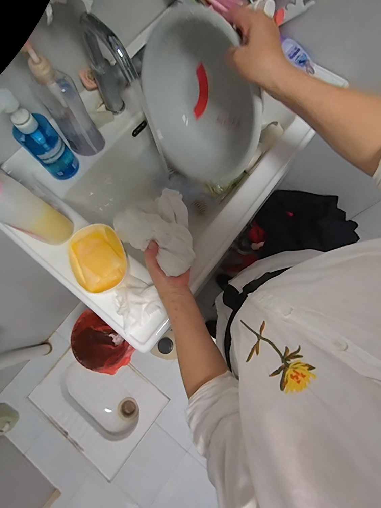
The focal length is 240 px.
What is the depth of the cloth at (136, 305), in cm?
47.2
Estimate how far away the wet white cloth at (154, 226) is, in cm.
42.5
